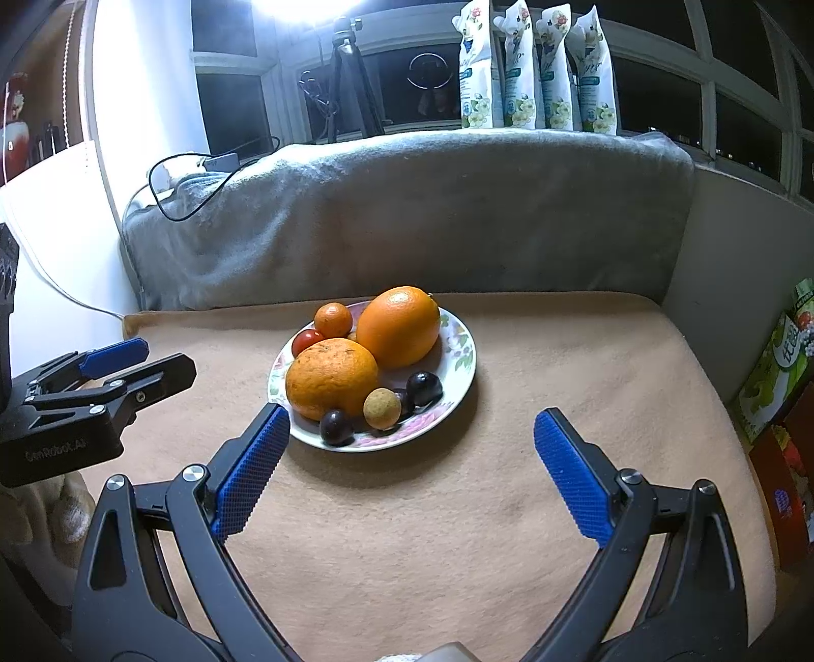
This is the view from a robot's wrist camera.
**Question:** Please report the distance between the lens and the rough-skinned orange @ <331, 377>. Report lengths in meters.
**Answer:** 0.208 meters

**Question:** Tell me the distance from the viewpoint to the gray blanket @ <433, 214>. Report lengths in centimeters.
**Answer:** 29.1 centimeters

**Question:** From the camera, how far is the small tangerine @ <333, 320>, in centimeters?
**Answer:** 28.3 centimeters

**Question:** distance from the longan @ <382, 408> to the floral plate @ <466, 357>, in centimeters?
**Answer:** 8.3 centimeters

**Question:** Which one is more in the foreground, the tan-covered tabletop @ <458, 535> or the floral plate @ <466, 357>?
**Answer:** the tan-covered tabletop

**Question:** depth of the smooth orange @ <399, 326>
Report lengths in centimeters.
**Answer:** 24.6 centimeters

